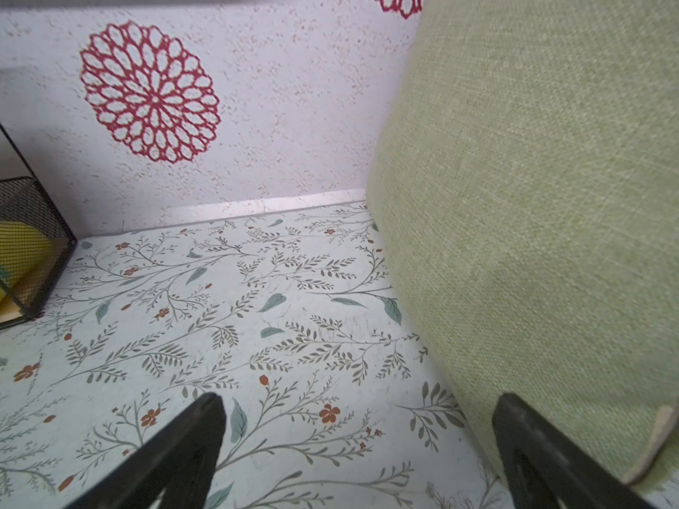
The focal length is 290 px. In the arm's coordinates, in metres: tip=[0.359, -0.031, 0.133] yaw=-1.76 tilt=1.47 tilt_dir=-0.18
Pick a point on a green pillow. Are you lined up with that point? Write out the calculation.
Green pillow: pixel (572, 198)
Where the gripper would land, going straight down: below the image
Gap right in the image ≈ 0.093 m
Gap up in the image ≈ 0.062 m
Image right, in the arm's axes = (cos(yaw), sin(yaw)) = (cos(-1.76), sin(-1.76)) = (-0.188, -0.982)
Image up, in the arm's axes = (-sin(yaw), cos(yaw)) = (0.982, -0.188)
Move = gap right · image right + gap up · image up = 0.093 · (-0.188, -0.982) + 0.062 · (0.982, -0.188) = (0.043, -0.103) m
Goal = tip + move = (0.359, -0.031) + (0.043, -0.103) = (0.402, -0.134) m
Distance to move = √(0.043² + (-0.103)²) = 0.112 m
Lined up (within 0.02 m)? 0.112 ≥ 0.02, so no
